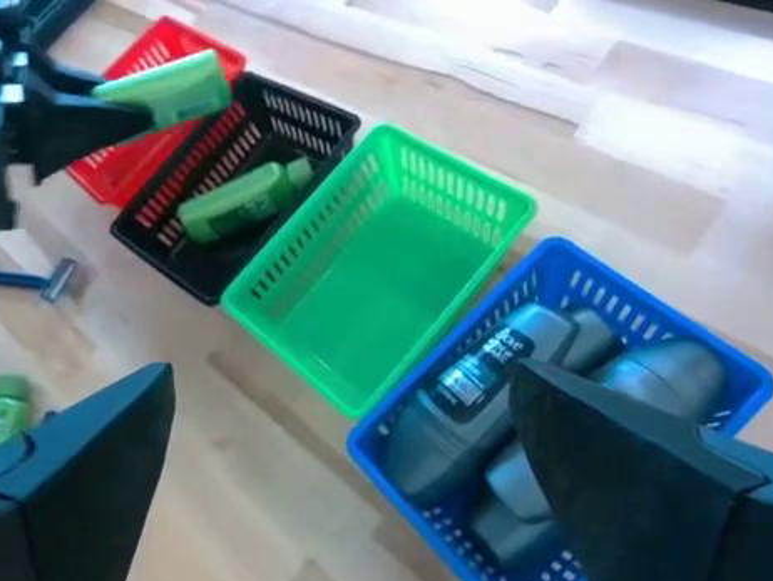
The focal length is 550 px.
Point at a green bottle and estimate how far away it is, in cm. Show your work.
Location: (248, 200)
Opposite edges: (238, 178), (259, 222)
Span in the image = √((259 - 238)² + (222 - 178)²) = 49 px
True span ≈ 3.3 cm
Distance = focal length · true span / span in the image = 550 · 3.3 / 49 = 37.0 cm
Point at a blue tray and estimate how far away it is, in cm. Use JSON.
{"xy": [561, 277], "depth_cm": 28.4}
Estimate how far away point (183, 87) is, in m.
0.301
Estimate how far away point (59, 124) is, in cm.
27.5
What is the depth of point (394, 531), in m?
0.296
